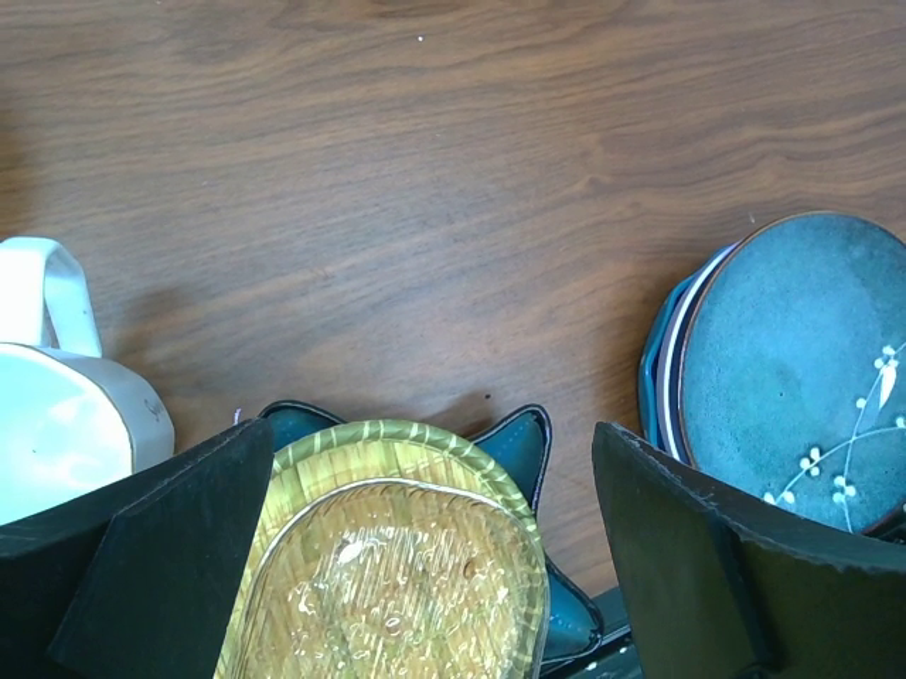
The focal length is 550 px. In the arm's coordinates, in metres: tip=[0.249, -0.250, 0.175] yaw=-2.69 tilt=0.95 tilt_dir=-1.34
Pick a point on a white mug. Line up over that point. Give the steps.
White mug: pixel (54, 456)
Spot straight below the gripper: (357, 410)
Gap right in the picture ≈ -0.138 m
Gap up in the picture ≈ -0.020 m
Picture right, in the arm's axes = (cos(yaw), sin(yaw)) = (cos(-2.69), sin(-2.69)) = (-0.900, -0.436)
Picture up, in the arm's axes = (-sin(yaw), cos(yaw)) = (0.436, -0.900)
Move = gap right × picture right + gap up × picture up = -0.138 × (-0.900, -0.436) + (-0.020) × (0.436, -0.900) = (0.115, 0.078) m
New position = tip + move = (0.249, -0.250) + (0.115, 0.078) = (0.364, -0.172) m
Length of the move = √(0.115² + 0.078²) = 0.139 m
Lined up before the move (within 0.02 m)? 0.139 ≥ 0.02, so no
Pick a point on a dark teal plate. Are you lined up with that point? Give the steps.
Dark teal plate: pixel (794, 395)
Spot straight below the gripper: (357, 410)
Gap right in the picture ≈ 0.280 m
Gap up in the picture ≈ 0.007 m
Picture right, in the arm's axes = (cos(yaw), sin(yaw)) = (cos(-2.69), sin(-2.69)) = (-0.900, -0.436)
Picture up, in the arm's axes = (-sin(yaw), cos(yaw)) = (0.436, -0.900)
Move = gap right × picture right + gap up × picture up = 0.280 × (-0.900, -0.436) + 0.007 × (0.436, -0.900) = (-0.249, -0.128) m
New position = tip + move = (0.249, -0.250) + (-0.249, -0.128) = (0.000, -0.378) m
Length of the move = √((-0.249)² + (-0.128)²) = 0.280 m
Lined up (within 0.02 m)? 0.280 ≥ 0.02, so no
